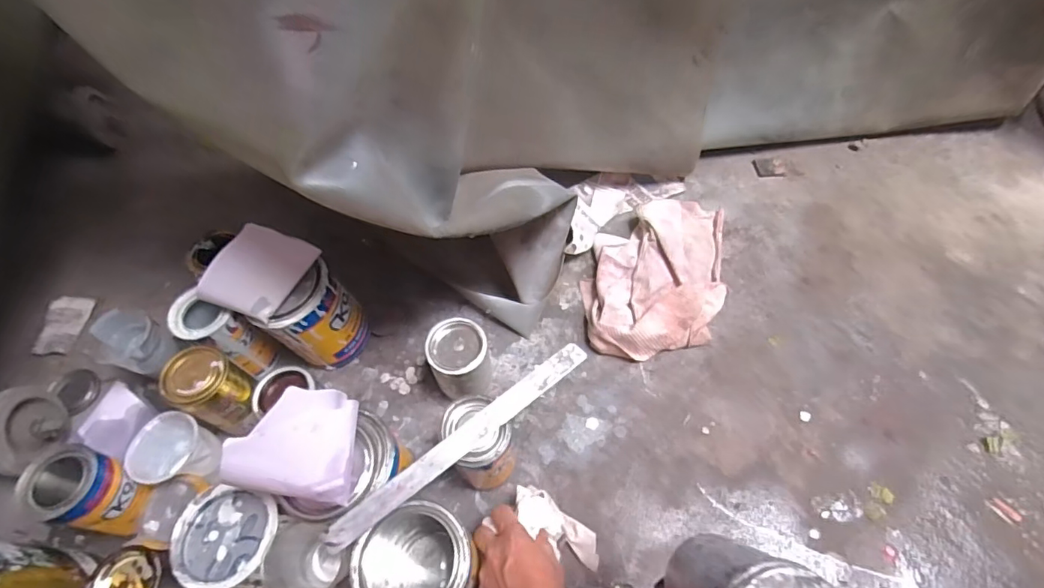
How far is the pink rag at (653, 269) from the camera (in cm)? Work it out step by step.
Endpoints: (652, 200), (651, 358)
True size ≈ 23.0 cm
Size in pixels = sqrt((652 - 651)^2 + (358 - 200)^2) = 158 px
Focal length ≈ 510 px
Depth = focal length * true size / size in pixels = 510 * 23.0 / 158 = 74.2 cm
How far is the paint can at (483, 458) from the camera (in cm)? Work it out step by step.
Endpoints: (478, 396), (478, 490)
True size ≈ 10.6 cm
Size in pixels = 490 - 396 = 94 px
Depth = focal length * true size / size in pixels = 510 * 10.6 / 94 = 57.5 cm
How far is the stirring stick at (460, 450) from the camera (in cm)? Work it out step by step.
Endpoints: (325, 545), (581, 349)
True size ≈ 32.3 cm
Size in pixels = sqrt((581 - 325)^2 + (545 - 349)^2) = 322 px
Depth = focal length * true size / size in pixels = 510 * 32.3 / 322 = 51.2 cm
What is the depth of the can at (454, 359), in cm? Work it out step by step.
Endpoints: (457, 317), (457, 399)
True size ≈ 10.4 cm
Size in pixels = 399 - 317 = 82 px
Depth = focal length * true size / size in pixels = 510 * 10.4 / 82 = 64.7 cm
